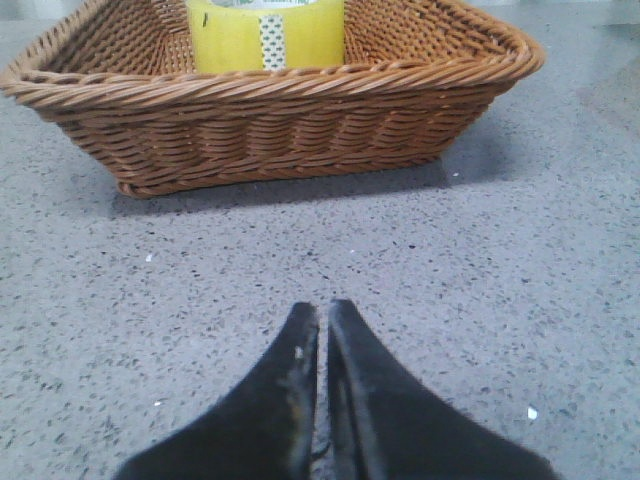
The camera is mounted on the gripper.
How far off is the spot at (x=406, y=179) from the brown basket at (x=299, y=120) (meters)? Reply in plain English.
Between the brown basket at (x=299, y=120) and the spot at (x=406, y=179), the distance is 0.076 m.
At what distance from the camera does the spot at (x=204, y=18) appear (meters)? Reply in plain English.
The distance between the camera and the spot at (x=204, y=18) comes out to 0.322 m.
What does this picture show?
It shows a close view from a gripper facing a wicker basket that holds something yellow on a speckled surface.
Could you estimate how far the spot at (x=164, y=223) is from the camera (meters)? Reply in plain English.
Looking through the camera, the spot at (x=164, y=223) is about 0.231 m away.
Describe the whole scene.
A brown woven basket sits on a speckled grey surface, with a yellow and white object inside it. Dark, blurry gripper fingers reach in from the bottom of the picture. The surface between the gripper and the basket is clear.
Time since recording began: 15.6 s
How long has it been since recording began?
It has been 15.6 seconds since recording began.
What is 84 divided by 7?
12
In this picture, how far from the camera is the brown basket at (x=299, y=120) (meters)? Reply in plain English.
The camera sees the brown basket at (x=299, y=120) at a depth of 0.215 m.
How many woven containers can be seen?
Just one
